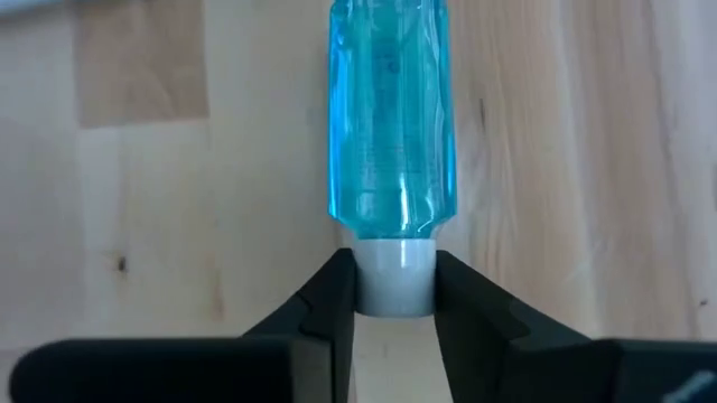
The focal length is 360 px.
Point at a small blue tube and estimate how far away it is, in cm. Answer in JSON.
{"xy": [390, 118], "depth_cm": 9.5}
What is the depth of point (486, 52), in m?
0.132
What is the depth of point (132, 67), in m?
0.129
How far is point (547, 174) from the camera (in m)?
0.130
